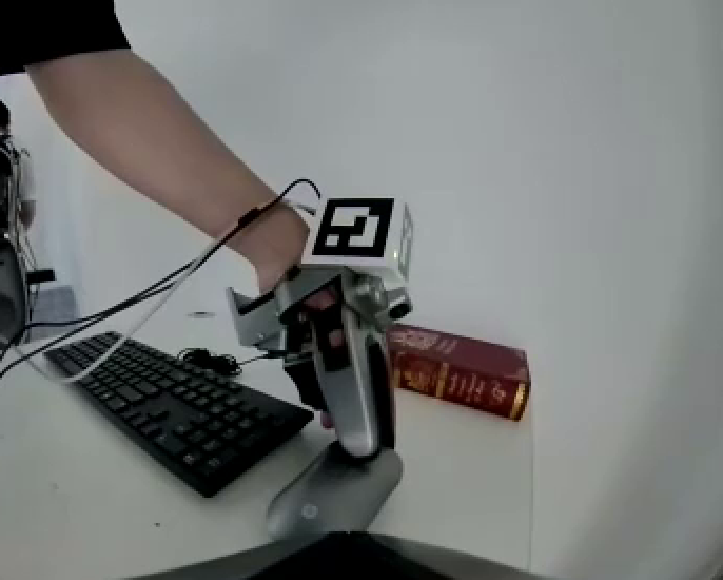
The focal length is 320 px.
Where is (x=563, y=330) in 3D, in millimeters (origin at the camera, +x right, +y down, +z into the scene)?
(330, 50, 474)

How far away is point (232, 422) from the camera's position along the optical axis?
0.242m

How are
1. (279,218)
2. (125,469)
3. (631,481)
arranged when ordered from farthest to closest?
(631,481), (279,218), (125,469)

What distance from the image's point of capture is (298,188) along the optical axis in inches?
27.19

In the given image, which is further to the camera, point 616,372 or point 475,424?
point 616,372

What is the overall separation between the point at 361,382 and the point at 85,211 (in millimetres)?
1665

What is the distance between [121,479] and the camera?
17.2 cm

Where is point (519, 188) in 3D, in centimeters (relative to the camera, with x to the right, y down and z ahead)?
(25.1, -17.2, 50.2)

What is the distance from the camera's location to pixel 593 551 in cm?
42.3

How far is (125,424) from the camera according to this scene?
0.225 metres

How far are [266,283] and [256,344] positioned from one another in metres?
0.058

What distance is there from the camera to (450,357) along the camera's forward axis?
408mm

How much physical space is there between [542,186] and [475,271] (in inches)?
6.89

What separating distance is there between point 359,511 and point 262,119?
810mm

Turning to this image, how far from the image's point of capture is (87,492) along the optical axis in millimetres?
152

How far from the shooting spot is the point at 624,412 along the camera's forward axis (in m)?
0.423

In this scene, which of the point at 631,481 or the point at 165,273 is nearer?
the point at 631,481

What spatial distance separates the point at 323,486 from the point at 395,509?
0.198ft

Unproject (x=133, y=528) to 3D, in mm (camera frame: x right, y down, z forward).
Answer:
(-144, 138, 133)

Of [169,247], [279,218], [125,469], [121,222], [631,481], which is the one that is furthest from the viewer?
[121,222]

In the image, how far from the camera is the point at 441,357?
404 mm

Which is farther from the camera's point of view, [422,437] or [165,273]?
[165,273]

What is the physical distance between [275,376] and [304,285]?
224mm
